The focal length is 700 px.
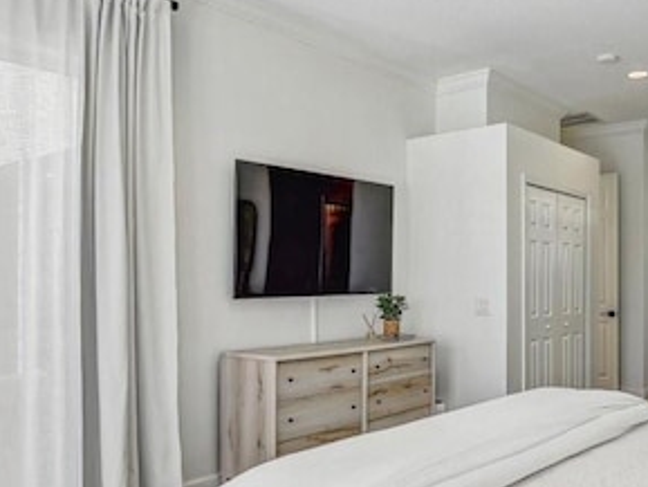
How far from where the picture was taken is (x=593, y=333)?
580 cm

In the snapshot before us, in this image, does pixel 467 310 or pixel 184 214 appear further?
pixel 467 310

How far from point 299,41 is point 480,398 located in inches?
105

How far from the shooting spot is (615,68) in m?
4.93

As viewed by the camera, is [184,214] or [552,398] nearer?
[552,398]

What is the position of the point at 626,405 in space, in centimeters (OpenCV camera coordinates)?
(117, 62, 256)

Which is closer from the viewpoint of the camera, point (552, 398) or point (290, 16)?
point (552, 398)

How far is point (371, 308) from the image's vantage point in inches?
191

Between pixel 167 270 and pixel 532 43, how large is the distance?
2739 millimetres

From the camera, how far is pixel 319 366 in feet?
12.7

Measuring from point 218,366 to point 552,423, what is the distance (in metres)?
2.19

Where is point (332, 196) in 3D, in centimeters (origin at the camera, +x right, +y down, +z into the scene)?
(7, -29, 442)

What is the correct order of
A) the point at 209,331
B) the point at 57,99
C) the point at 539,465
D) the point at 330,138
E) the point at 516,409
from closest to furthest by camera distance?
the point at 539,465 → the point at 516,409 → the point at 57,99 → the point at 209,331 → the point at 330,138

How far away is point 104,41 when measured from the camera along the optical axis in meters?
3.41

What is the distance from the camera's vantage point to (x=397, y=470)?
5.49 ft

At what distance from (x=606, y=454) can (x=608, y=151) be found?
5407 millimetres

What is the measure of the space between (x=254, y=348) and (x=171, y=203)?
1.00 metres

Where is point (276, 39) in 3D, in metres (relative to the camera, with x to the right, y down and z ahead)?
(-0.26, -1.21, 4.32)

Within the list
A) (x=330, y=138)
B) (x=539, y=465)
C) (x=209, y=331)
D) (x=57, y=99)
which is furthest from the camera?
(x=330, y=138)

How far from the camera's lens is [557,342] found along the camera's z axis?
17.3 feet

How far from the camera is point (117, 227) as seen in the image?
10.9 feet

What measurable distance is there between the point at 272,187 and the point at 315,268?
565 mm

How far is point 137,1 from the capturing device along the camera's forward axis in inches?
139
